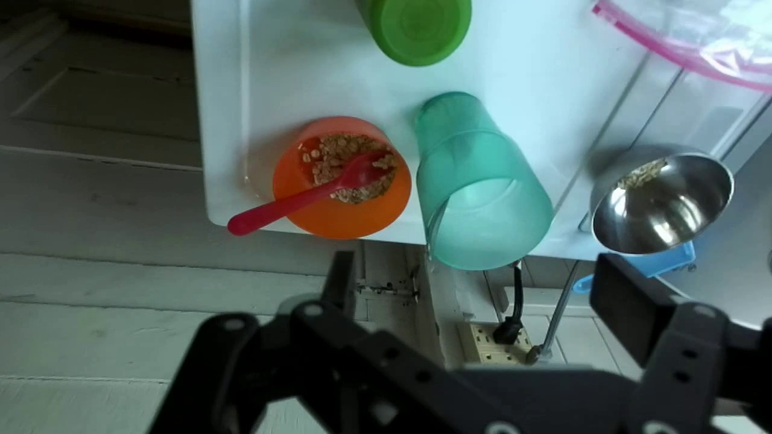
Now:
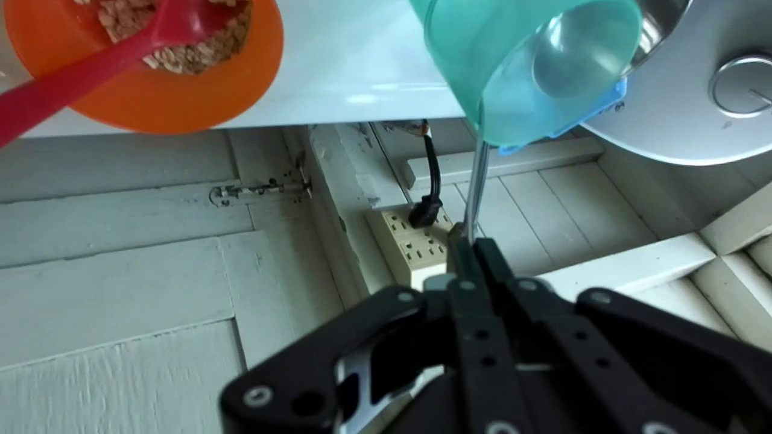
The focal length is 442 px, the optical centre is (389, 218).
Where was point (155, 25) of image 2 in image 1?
[341, 177]
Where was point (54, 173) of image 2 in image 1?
[244, 253]
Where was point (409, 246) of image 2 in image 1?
[489, 357]
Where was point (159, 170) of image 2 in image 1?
[310, 263]
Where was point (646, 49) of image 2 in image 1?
[693, 228]
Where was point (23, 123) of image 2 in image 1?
[261, 222]
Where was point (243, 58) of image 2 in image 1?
[385, 198]
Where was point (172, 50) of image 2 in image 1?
[345, 190]
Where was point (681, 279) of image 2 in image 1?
out of view
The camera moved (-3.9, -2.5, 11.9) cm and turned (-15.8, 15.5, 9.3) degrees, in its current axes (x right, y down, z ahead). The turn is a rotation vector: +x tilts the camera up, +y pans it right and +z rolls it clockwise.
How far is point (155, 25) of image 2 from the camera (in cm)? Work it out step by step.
Same point in image 1: (341, 177)
Lens distortion: small
With the camera's turn undone = (341, 177) rotated by (15.8, -15.5, -9.3) degrees = (187, 60)
Shift in y = 60 - 25 = 35 px
Pixels from centre = 60 - 218 = -158 px
Depth = (focal length * move down - pixels from centre * move ahead) / shift = (442 * (-2.5) - (-158) * 11.9) / 35 = (-1105 - (-1880.2)) / 35 = 775.2 / 35 = 22.1 cm
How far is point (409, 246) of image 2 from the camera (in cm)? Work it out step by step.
Same point in image 1: (489, 357)
Lens distortion: small
With the camera's turn undone = (489, 357) rotated by (15.8, -15.5, -9.3) degrees = (376, 222)
Shift in x = 376 - 409 = -33 px
Pixels from centre = 376 - 389 = -13 px
Depth = (focal length * move right - pixels from centre * move ahead) / shift = (442 * (-3.9) - (-13) * 11.9) / (-33) = (-1723.8 - (-154.7)) / (-33) = -1569.1 / (-33) = 47.5 cm
